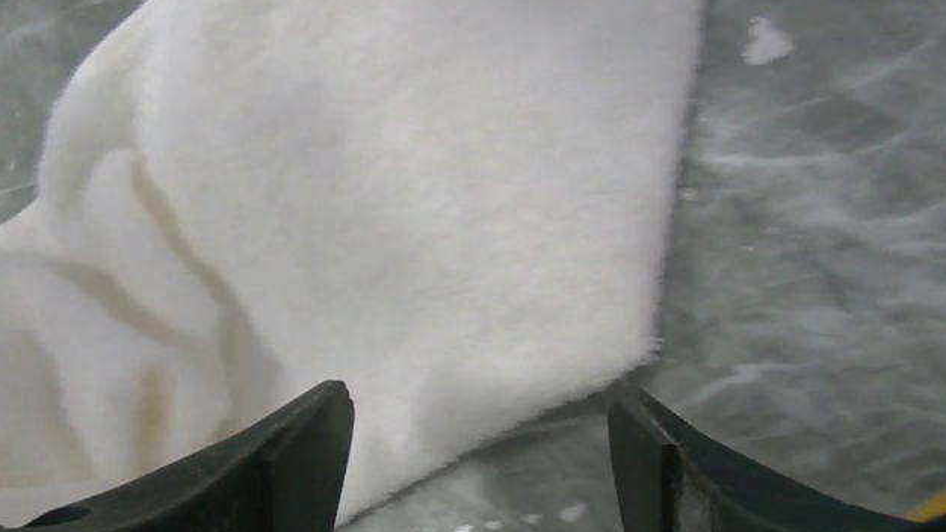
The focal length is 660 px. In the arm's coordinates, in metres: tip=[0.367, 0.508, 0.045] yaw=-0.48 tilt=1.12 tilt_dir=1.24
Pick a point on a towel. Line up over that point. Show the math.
Towel: pixel (361, 162)
Going straight down, the gripper lands at: (498, 405)
Gap right in the image ≈ -0.037 m
Gap up in the image ≈ 0.067 m
Image right, in the arm's axes = (cos(yaw), sin(yaw)) = (cos(-0.48), sin(-0.48)) = (0.887, -0.462)
Image up, in the arm's axes = (-sin(yaw), cos(yaw)) = (0.462, 0.887)
Move = gap right × image right + gap up × image up = -0.037 × (0.887, -0.462) + 0.067 × (0.462, 0.887) = (-0.002, 0.077) m
New position = tip + move = (0.367, 0.508) + (-0.002, 0.077) = (0.365, 0.585) m
Distance to move = √((-0.002)² + 0.077²) = 0.077 m
Lined up before the move (within 0.02 m)? 0.077 ≥ 0.02, so no
